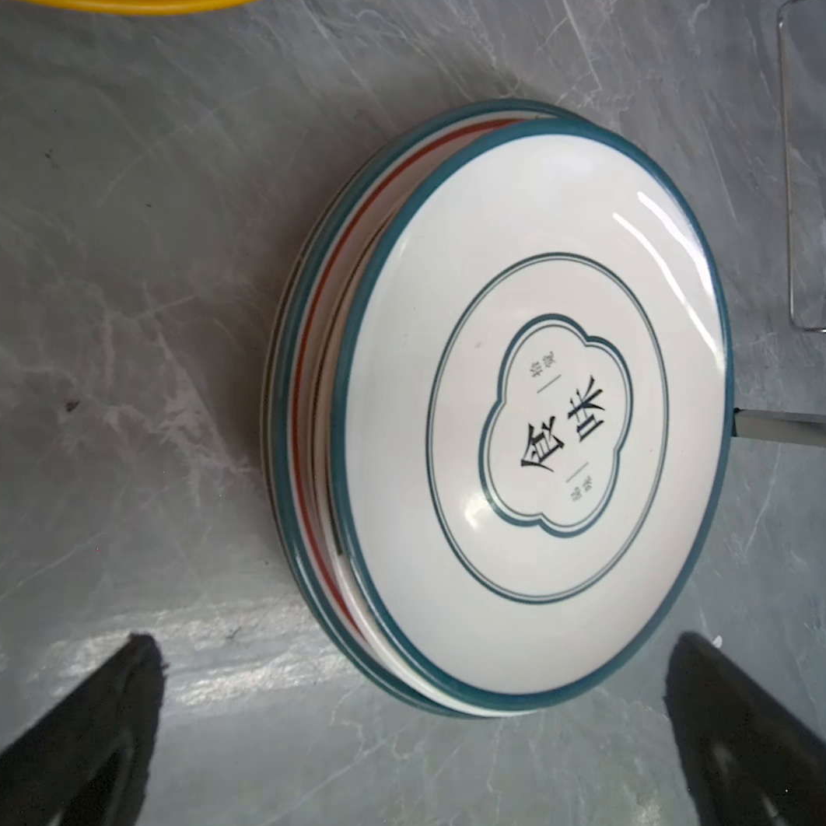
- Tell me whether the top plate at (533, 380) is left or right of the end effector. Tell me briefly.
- For alignment with the top plate at (533, 380), the direction of travel is right.
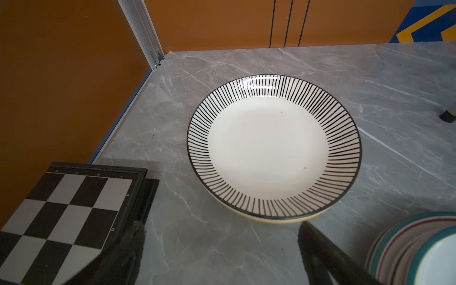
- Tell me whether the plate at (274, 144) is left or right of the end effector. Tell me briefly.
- For alignment with the plate at (274, 144), the direction of travel is right.
